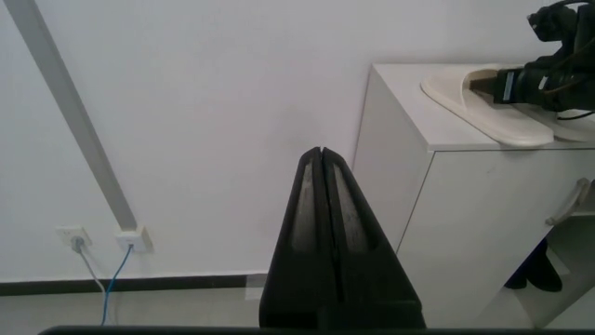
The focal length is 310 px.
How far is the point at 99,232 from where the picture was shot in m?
0.774

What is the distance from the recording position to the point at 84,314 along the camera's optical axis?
89.3cm

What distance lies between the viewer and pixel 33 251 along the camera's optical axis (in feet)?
2.665

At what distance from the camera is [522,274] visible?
638 mm

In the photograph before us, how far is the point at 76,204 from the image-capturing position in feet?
2.323

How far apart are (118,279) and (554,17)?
1095 millimetres

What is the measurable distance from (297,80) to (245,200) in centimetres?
31.8

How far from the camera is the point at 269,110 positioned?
58.2cm

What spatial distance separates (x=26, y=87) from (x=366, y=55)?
588 millimetres

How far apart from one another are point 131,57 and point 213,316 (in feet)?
2.383

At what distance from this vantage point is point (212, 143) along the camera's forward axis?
2.035 ft

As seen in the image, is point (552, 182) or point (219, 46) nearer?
point (552, 182)

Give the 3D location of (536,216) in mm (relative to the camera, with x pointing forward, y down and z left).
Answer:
(419, 60, -332)

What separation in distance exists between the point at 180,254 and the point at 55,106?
472 mm

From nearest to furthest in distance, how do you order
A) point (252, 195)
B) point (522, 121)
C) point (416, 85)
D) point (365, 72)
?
point (522, 121)
point (416, 85)
point (365, 72)
point (252, 195)

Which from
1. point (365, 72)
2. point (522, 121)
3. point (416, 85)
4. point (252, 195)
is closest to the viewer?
point (522, 121)

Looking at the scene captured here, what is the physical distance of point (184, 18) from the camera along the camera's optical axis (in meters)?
0.472

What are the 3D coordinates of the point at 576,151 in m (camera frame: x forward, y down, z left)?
(0.346, -0.024, -0.319)

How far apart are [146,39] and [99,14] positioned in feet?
0.231

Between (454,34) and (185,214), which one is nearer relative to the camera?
(454,34)

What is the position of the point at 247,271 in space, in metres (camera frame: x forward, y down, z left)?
(0.920, 0.296, 0.146)

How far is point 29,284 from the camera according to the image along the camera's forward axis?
898 millimetres

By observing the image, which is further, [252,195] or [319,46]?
[252,195]
